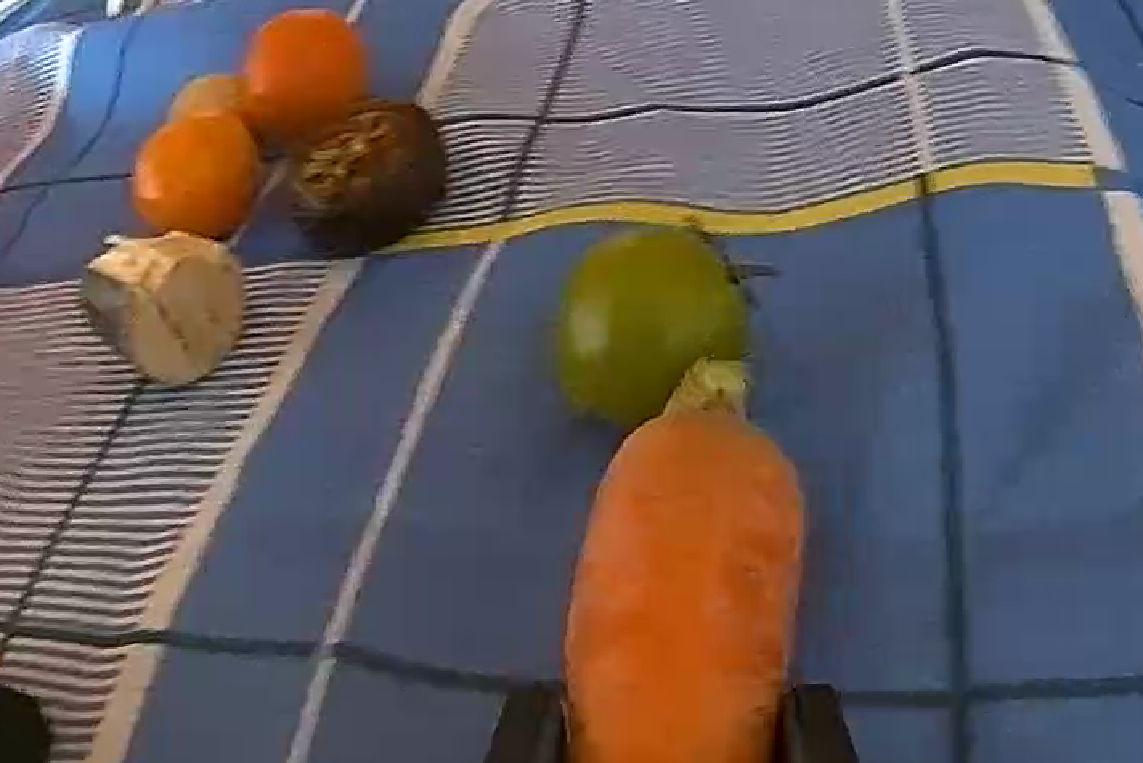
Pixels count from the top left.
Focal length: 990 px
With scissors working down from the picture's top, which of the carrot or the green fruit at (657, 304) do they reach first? The green fruit.
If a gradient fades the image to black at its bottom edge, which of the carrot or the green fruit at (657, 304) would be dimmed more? The carrot.
